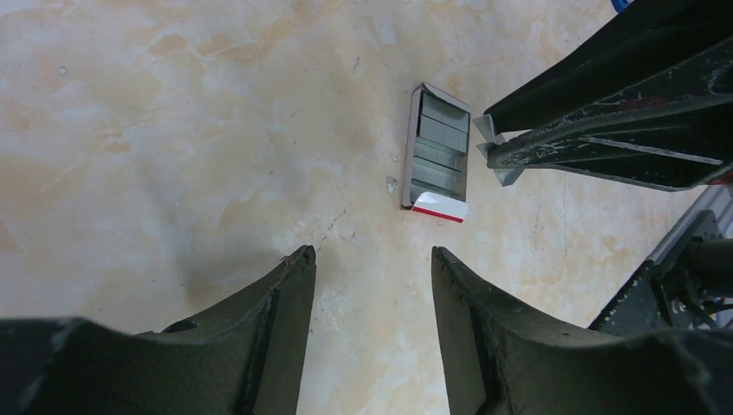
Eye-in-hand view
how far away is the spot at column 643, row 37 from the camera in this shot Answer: About 119 mm.
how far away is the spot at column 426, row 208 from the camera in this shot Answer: About 195 mm.
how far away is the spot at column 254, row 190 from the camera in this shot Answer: About 157 mm.
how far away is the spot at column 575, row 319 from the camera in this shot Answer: About 284 mm.
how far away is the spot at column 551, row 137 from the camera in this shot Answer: About 136 mm.
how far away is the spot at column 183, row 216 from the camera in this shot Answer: About 141 mm.
